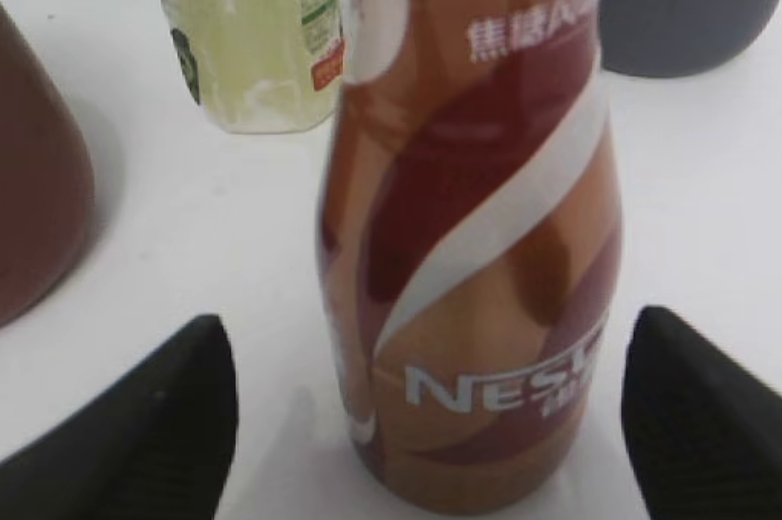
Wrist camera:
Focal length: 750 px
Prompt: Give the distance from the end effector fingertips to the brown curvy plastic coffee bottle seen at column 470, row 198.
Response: 3.4 centimetres

